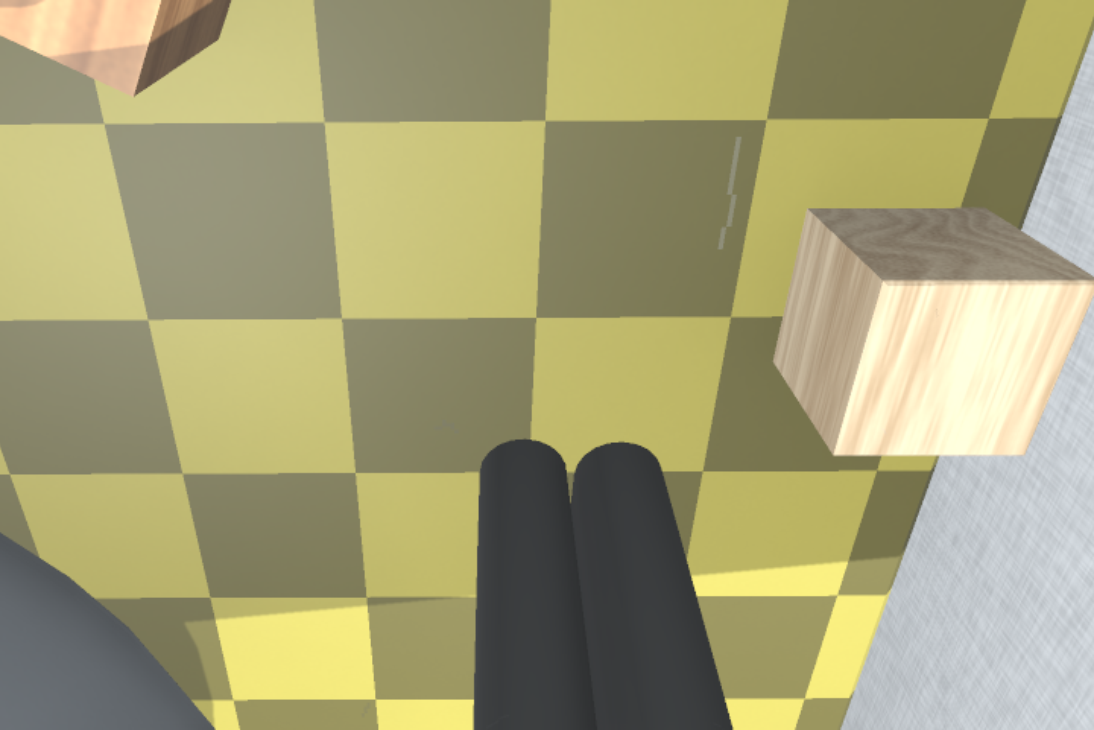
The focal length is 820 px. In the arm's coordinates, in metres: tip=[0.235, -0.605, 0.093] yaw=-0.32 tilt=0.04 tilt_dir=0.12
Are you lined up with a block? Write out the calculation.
Block: pixel (927, 330)
Where the gripper would land: (542, 374)
Error right in the picture: about 0.038 m
Error up in the picture: about 0.020 m
Picture right, in the arm's axes = (cos(yaw), sin(yaw)) = (cos(-0.32), sin(-0.32)) = (0.949, -0.315)
Picture up, in the arm's axes = (-sin(yaw), cos(yaw)) = (0.315, 0.949)
Move = error right * picture right + error up * picture up = 0.038 * (0.949, -0.315) + 0.020 * (0.315, 0.949) = (0.042, 0.007) m
New position = tip + move = (0.235, -0.605) + (0.042, 0.007) = (0.277, -0.598) m
Distance to move = sqrt(0.042^2 + 0.007^2) = 0.043 m
Lined up (within 0.02 m)? 0.043 >= 0.02, so no
